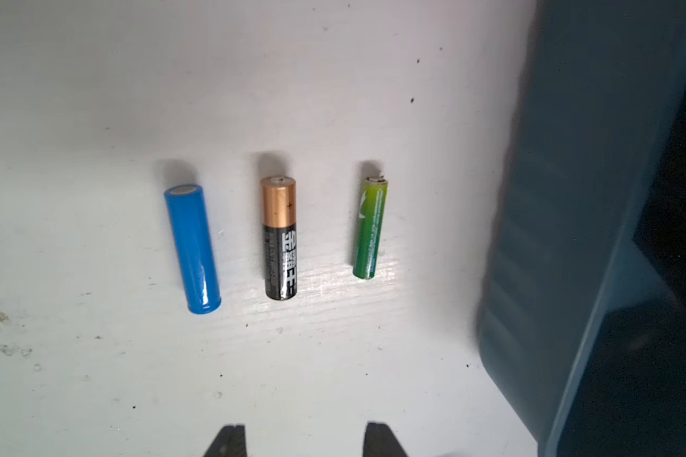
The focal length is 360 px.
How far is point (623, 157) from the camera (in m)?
0.11
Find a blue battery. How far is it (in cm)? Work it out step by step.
Position in the image: (187, 210)
Opposite edges: (182, 185), (208, 312)
Span in the image = sqrt((208 - 182)^2 + (312 - 185)^2) = 130 px
True span: about 4.9 cm
Distance = focal length * true span / span in the image = 360 * 4.9 / 130 = 13.6 cm
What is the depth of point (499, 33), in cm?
13.9
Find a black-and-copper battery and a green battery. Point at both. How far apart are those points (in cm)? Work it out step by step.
Black-and-copper battery: at (276, 185), depth: about 13.4 cm
Green battery: at (376, 185), depth: about 14.5 cm
Gap in the image plane: about 3.9 cm
Depth gap = 14.5 - 13.4 = 1.1 cm
Straight-line distance = sqrt(gap in the image plane^2 + depth gap^2) = sqrt(3.9^2 + 1.1^2) = 4.1 cm
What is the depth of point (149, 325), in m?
0.16
